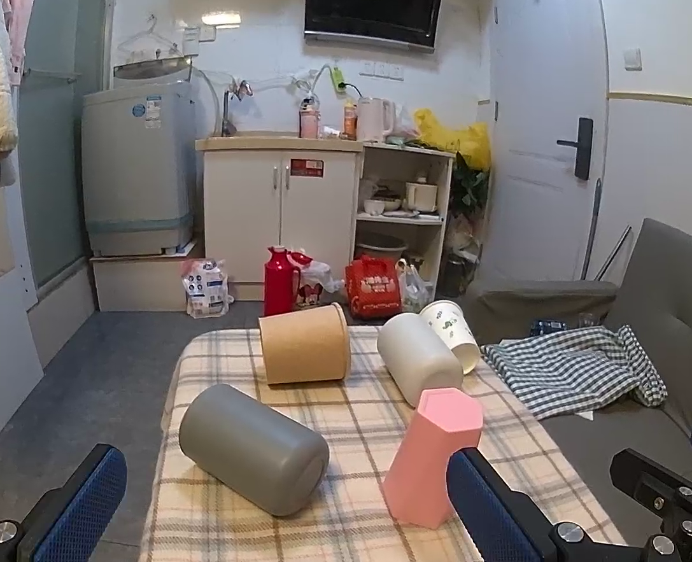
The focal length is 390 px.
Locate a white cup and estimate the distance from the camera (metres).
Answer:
(417, 358), 0.396 metres

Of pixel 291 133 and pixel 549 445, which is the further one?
pixel 291 133

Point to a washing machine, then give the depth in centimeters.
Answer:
(137, 168), 150.6 centimeters

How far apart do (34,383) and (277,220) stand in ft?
4.153

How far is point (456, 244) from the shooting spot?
2274 millimetres

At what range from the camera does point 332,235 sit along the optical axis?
1.869m

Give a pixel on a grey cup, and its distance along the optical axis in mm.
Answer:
(256, 450), 245 mm

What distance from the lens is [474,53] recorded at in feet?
6.661

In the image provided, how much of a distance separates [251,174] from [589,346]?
1499 mm

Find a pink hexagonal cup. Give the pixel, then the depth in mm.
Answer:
[430,452], 243 mm

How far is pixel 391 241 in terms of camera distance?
6.956 ft

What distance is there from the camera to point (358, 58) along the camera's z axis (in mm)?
1983

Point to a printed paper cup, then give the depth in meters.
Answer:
[452,325], 0.478 meters

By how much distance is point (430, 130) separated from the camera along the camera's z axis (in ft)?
6.673

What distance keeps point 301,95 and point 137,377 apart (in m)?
1.663

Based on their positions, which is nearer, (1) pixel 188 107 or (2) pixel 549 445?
(2) pixel 549 445

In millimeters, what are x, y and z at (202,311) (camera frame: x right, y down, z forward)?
(-651, 132, 1701)

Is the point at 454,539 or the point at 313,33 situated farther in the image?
the point at 313,33

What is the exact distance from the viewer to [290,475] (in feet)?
0.775

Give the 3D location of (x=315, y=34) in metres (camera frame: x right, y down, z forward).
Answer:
(-0.108, -1.360, 1.842)

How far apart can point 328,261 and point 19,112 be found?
5.007ft

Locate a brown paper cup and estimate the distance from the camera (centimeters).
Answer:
(305, 344), 39.6 centimeters

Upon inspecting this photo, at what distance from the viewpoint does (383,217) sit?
194.4cm
